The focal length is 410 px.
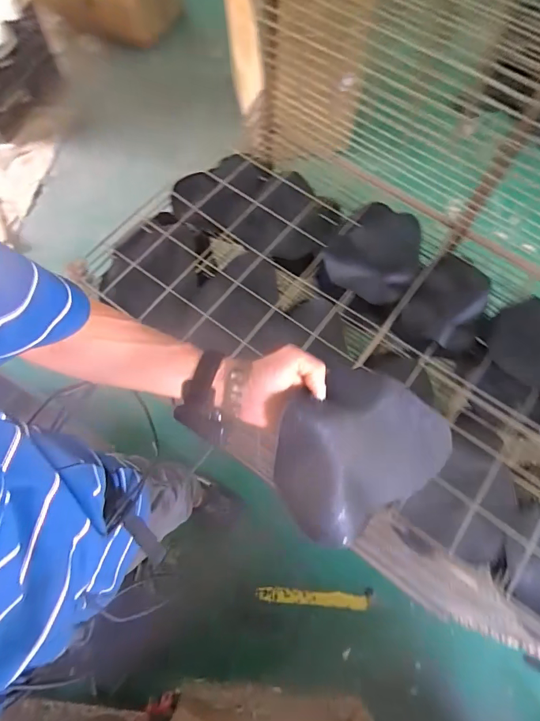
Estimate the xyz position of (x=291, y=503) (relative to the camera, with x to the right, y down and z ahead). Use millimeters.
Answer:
(24, 161, 457)

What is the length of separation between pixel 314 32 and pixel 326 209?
0.345 metres

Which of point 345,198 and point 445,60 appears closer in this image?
point 445,60

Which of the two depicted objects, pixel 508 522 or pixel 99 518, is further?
pixel 508 522

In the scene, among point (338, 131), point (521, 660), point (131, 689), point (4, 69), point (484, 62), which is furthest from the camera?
point (4, 69)

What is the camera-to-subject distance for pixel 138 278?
0.875m

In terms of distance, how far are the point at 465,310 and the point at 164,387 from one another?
0.670 m

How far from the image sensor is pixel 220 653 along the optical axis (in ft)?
4.107

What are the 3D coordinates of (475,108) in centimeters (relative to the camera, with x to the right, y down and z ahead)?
(38.8, -47.5, 76.0)

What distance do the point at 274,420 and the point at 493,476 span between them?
0.497 meters

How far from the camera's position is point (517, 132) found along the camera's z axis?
75.7 centimetres

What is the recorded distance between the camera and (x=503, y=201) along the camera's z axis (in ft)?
2.910

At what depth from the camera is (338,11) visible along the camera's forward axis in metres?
0.762

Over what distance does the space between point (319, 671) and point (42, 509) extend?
124.7 centimetres

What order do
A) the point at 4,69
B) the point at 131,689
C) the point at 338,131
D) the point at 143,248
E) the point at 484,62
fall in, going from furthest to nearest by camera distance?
1. the point at 4,69
2. the point at 131,689
3. the point at 338,131
4. the point at 143,248
5. the point at 484,62

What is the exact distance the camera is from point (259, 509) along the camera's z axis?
1434 millimetres

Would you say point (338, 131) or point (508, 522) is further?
point (338, 131)

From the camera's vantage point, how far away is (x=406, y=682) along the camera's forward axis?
1.209 meters

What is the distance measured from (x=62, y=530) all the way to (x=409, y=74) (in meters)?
0.945

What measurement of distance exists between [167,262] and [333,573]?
3.627 feet

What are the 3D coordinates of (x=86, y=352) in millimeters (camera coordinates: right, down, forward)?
(-178, -8, 402)

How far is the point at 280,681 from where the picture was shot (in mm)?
1240

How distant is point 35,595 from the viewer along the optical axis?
39.3cm
